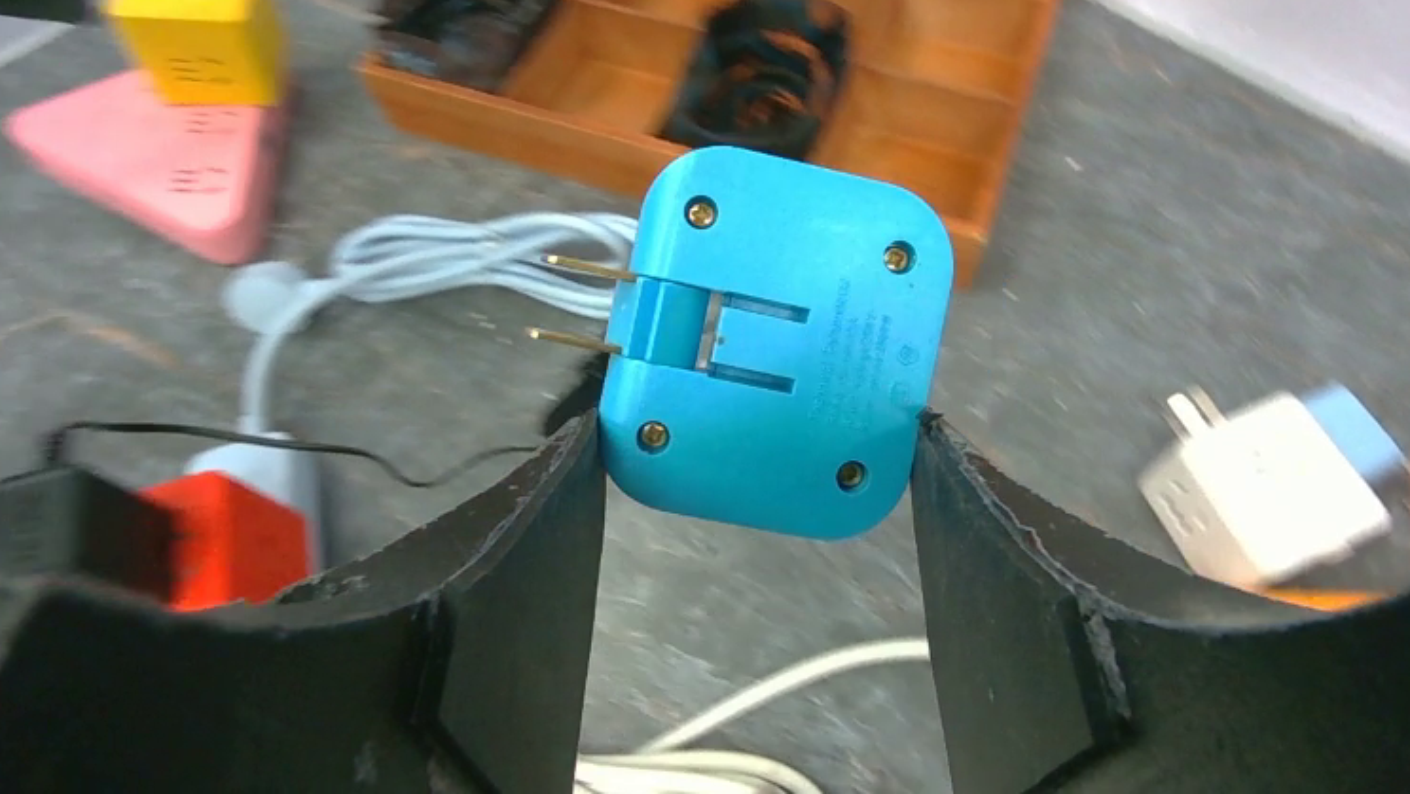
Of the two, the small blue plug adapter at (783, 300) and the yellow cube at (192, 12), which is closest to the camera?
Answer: The small blue plug adapter is closer to the camera.
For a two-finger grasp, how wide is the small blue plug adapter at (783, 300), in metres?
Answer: 0.057 metres or so.
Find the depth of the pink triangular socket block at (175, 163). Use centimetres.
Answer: Looks like 42.8 centimetres.
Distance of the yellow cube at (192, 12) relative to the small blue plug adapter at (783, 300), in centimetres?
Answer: 42.5 centimetres
